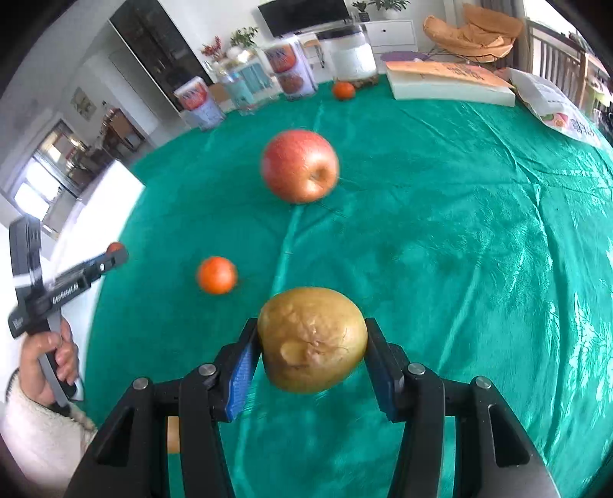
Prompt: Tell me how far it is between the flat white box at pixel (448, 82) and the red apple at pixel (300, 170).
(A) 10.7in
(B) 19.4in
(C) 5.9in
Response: A

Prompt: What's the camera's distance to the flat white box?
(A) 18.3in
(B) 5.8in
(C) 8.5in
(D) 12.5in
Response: C

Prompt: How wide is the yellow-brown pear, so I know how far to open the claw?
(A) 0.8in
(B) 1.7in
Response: B

